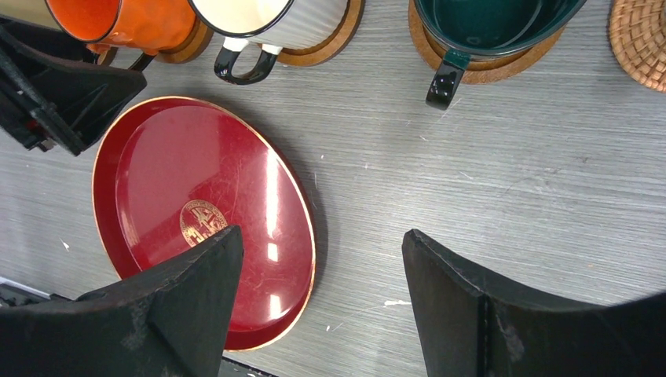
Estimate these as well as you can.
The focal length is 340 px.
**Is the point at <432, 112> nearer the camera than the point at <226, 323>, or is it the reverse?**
the point at <226, 323>

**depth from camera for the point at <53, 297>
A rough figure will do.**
22 inches

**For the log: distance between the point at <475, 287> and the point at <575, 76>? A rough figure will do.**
10 inches

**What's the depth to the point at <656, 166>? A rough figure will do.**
10 inches

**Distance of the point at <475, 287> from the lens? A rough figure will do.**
3 inches

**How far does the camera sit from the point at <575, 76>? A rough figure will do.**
10 inches

